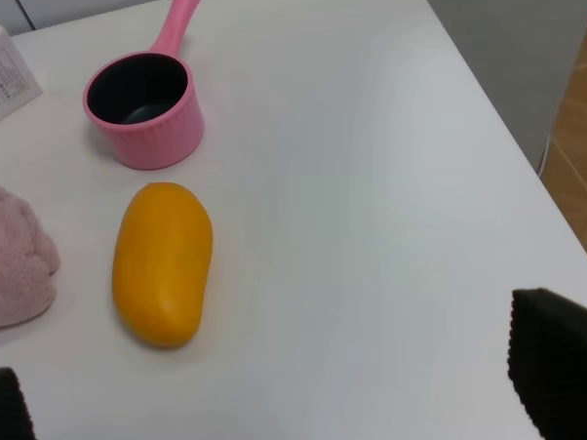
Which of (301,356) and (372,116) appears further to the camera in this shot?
(372,116)

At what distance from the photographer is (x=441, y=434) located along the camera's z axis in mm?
355

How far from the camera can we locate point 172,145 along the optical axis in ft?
1.614

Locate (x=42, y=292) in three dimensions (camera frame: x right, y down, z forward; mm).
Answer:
(-173, 50, 416)

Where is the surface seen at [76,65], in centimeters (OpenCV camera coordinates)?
(-21.8, -15.5, 60.6)

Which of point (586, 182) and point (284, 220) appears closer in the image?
point (284, 220)

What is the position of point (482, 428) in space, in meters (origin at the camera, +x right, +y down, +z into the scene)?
(0.112, 0.124, 0.354)

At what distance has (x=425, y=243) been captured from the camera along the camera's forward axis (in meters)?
0.437

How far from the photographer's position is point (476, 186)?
0.463 meters

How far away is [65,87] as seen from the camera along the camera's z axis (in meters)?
0.587

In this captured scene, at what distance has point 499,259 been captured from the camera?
1.386 ft

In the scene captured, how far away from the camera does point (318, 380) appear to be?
383 mm

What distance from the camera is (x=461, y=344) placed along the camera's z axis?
38.7 centimetres

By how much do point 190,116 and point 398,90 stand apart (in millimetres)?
189

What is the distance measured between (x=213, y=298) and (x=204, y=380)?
0.203 ft

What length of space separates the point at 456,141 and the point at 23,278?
0.343 meters

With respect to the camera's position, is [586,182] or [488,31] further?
[586,182]

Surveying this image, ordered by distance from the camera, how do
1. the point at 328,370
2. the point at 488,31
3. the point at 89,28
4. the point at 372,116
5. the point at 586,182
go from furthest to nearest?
the point at 586,182
the point at 488,31
the point at 89,28
the point at 372,116
the point at 328,370

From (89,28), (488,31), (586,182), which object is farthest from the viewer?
(586,182)

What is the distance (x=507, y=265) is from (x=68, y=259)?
0.326m

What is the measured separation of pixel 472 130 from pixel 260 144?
0.180 metres

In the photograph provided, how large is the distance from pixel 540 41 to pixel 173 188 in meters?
0.720

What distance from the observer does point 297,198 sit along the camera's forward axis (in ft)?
1.561
